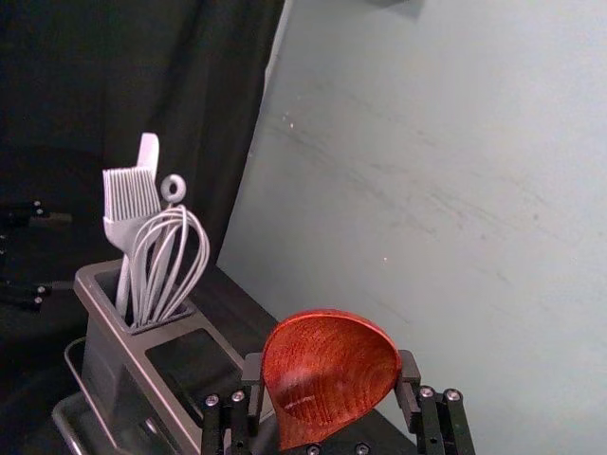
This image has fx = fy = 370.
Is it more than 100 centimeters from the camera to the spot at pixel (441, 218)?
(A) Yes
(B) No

(B)

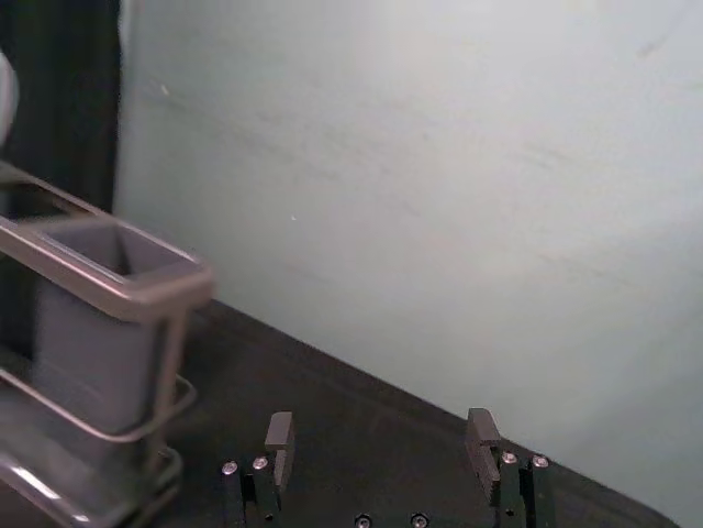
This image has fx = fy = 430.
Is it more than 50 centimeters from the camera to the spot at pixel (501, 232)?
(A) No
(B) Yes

(B)

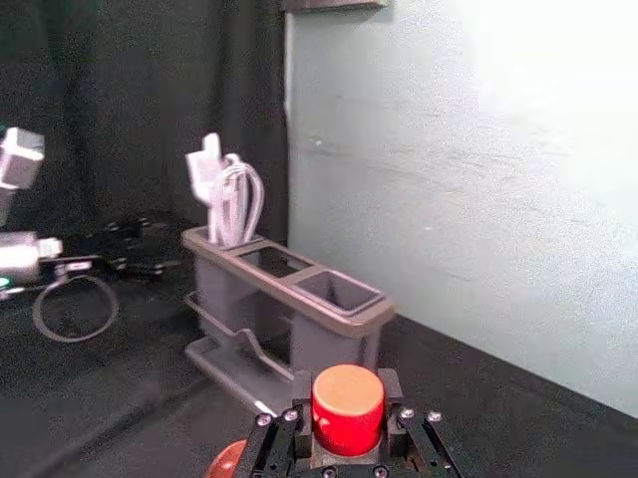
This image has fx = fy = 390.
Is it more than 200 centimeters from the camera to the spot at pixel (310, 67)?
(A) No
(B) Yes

(A)

